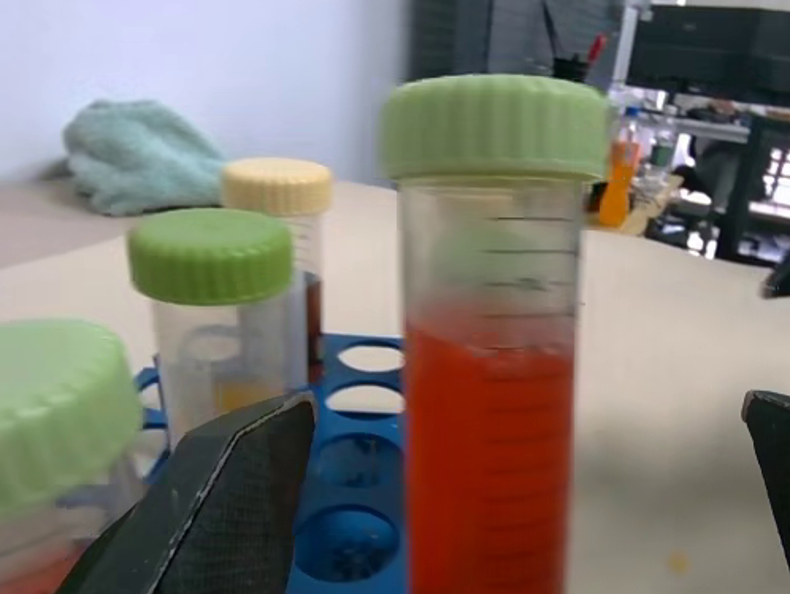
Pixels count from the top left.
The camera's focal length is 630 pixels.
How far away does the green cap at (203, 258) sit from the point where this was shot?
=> about 13.3 cm
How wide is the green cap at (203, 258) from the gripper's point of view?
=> about 3.4 cm
